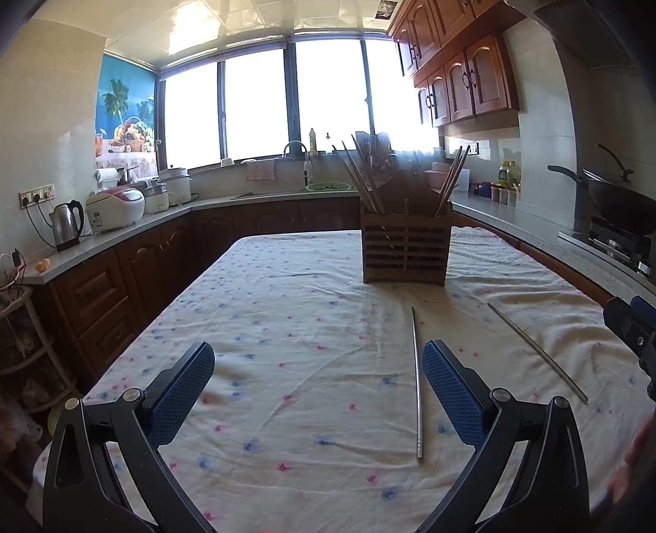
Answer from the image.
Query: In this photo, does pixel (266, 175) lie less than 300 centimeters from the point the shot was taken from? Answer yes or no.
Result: Yes
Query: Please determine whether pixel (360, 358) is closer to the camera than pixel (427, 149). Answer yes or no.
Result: Yes
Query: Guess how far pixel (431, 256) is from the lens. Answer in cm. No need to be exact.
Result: 37
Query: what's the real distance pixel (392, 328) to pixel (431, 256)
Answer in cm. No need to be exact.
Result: 15
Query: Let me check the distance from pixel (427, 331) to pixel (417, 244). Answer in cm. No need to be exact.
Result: 15
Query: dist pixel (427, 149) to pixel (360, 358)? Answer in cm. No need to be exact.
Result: 214
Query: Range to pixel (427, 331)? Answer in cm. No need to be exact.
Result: 28
